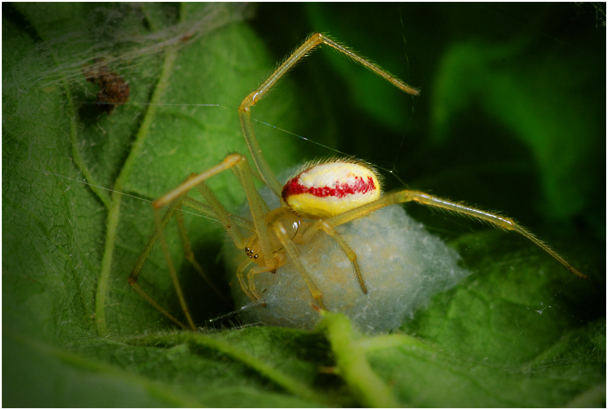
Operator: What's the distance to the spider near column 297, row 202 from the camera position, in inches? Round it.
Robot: 1 inch
